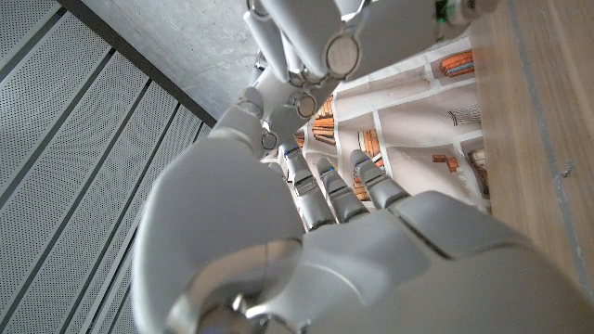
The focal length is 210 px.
Depth reading at the point at <500, 173>, in mm? Roughly is fine. Tell me briefly. -> 444 millimeters from the camera.
So how far is the point at <500, 173> from the point at <56, 163>, in mm? Roughly is fine. Answer in a sentence. -> They're about 1539 millimeters apart.
Tell me the distance from the viewpoint to the point at <358, 99>. Use mm. Roughly is fine. Tell me briefly. -> 832 millimeters or so.
how far between the point at <138, 117> and the point at <358, 99>
Use mm. Roughly is fine. Tell me briefly. -> Best guess: 1183 millimeters.
